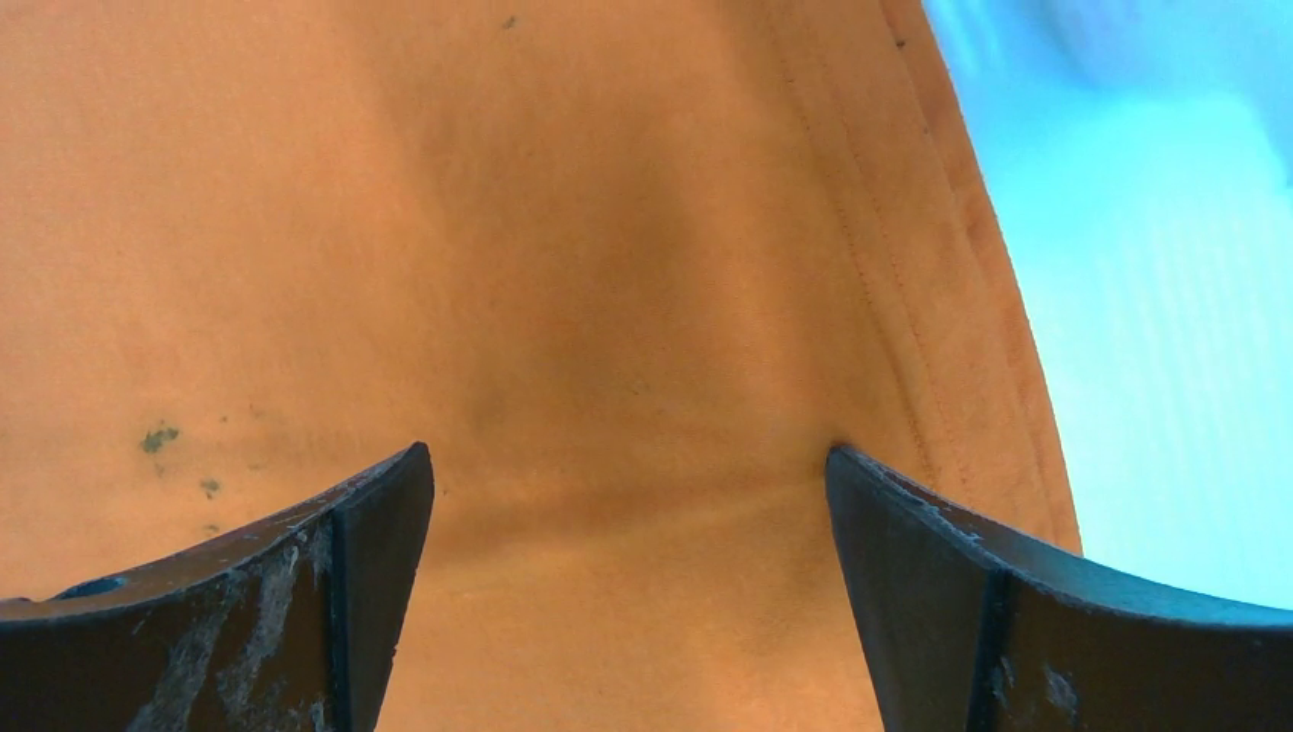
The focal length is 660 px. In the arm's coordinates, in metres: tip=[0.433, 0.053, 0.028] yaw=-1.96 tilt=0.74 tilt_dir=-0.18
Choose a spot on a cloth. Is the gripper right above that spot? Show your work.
Cloth: pixel (572, 237)
Going straight down, the gripper lands at: (634, 454)
Error right in the image ≈ -0.014 m
Error up in the image ≈ 0.049 m
Image right, in the arm's axes = (cos(yaw), sin(yaw)) = (cos(-1.96), sin(-1.96)) = (-0.379, -0.925)
Image up, in the arm's axes = (-sin(yaw), cos(yaw)) = (0.925, -0.379)
Move = error right · image right + error up · image up = -0.014 · (-0.379, -0.925) + 0.049 · (0.925, -0.379) = (0.051, -0.006) m
Target = tip + move = (0.433, 0.053) + (0.051, -0.006) = (0.484, 0.047) m
Length of the move = √(0.051² + (-0.006)²) = 0.051 m
Lined up (within 0.02 m)? 0.051 ≥ 0.02, so no
